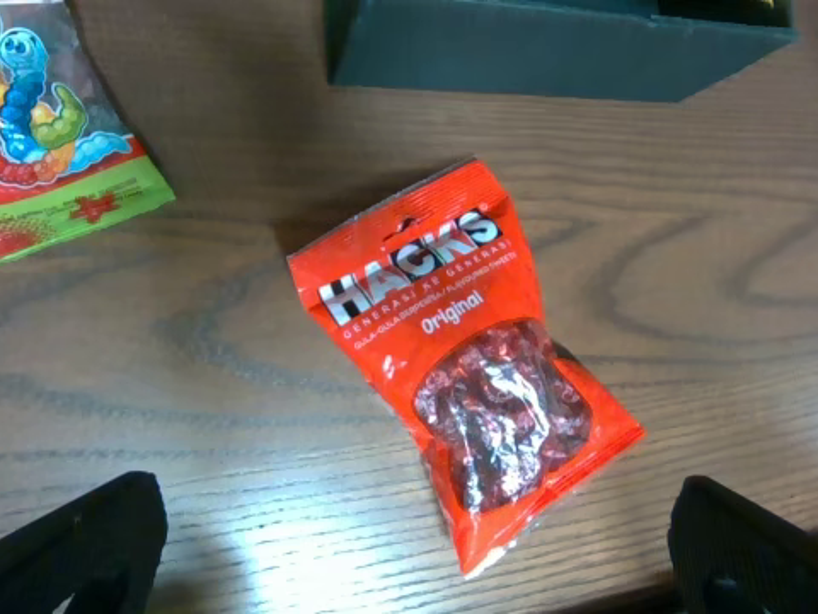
From the end effector fingertips to the packet at 414,280 it is 6.1 inches.
